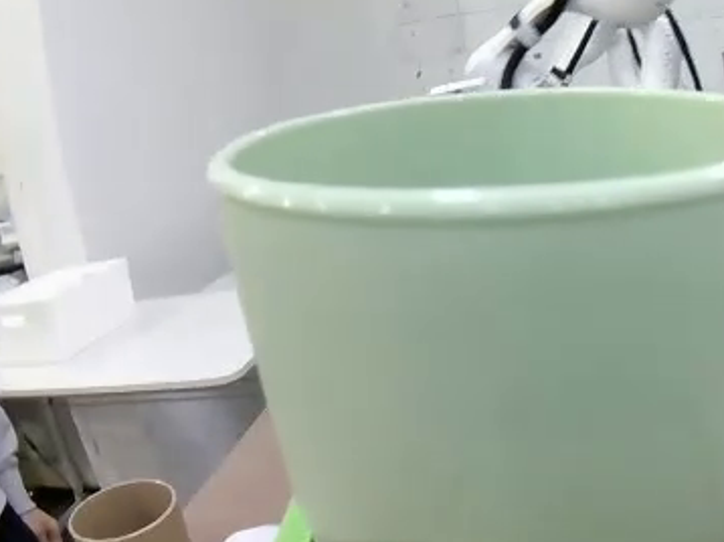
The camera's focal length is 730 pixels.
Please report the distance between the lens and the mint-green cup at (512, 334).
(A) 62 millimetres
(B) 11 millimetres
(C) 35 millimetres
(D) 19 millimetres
A
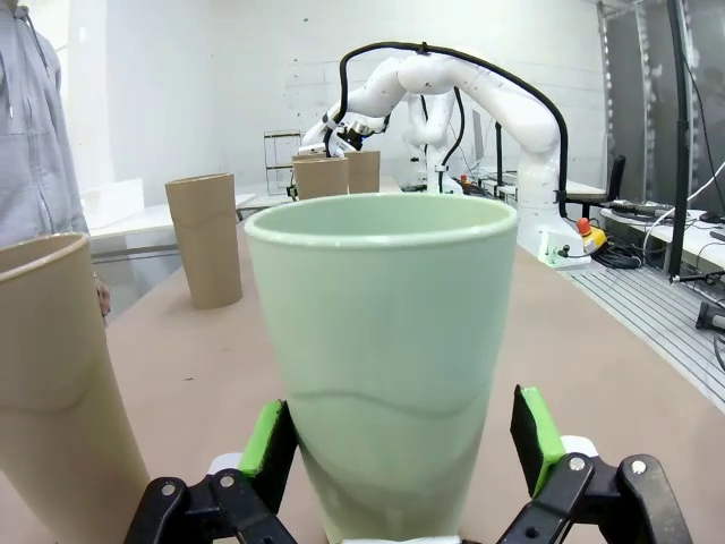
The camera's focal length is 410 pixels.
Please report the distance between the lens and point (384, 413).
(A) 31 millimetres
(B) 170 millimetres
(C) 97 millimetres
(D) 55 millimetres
C
